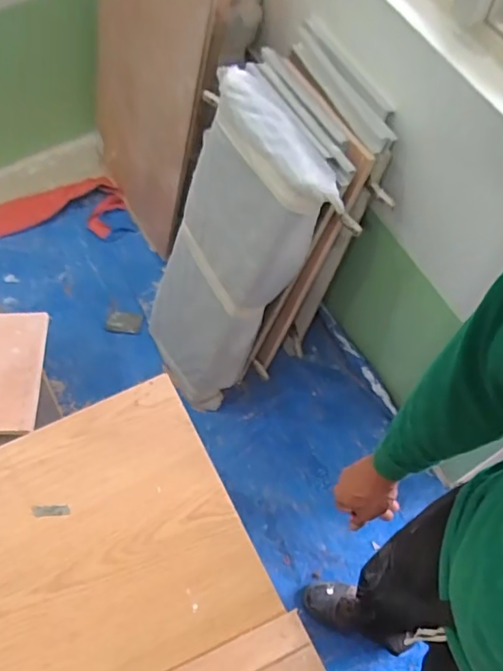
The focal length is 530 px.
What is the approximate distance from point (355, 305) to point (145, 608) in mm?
1130

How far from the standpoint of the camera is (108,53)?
1.453 metres

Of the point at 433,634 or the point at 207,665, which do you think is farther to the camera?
the point at 207,665

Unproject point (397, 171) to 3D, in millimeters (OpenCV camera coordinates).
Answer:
(301, -319, 1214)

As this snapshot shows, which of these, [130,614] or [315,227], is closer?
[130,614]

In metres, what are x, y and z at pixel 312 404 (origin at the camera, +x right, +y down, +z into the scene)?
(0.180, 0.231, 1.608)

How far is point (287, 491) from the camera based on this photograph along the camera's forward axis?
145.2 centimetres

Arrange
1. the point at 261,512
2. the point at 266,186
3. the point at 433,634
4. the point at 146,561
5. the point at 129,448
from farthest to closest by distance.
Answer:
the point at 261,512 → the point at 266,186 → the point at 129,448 → the point at 146,561 → the point at 433,634

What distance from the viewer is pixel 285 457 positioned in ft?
5.135

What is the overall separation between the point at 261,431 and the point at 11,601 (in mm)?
933

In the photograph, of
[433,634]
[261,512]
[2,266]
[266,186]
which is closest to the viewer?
[433,634]

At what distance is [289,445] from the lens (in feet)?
5.186

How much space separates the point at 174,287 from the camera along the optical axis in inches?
60.86

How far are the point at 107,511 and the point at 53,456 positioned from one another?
0.466ft

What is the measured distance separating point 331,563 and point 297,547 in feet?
0.330

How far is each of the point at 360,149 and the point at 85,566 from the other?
94.5 cm

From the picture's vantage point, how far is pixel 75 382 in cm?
167.0

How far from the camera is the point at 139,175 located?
1.752 meters

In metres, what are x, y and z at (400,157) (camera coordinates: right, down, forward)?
(0.300, -0.340, 1.193)

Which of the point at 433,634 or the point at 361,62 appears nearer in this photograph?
the point at 433,634

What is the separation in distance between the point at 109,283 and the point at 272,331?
24.38 inches

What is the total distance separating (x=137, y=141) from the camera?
1705 millimetres

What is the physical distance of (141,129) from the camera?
1.631 m
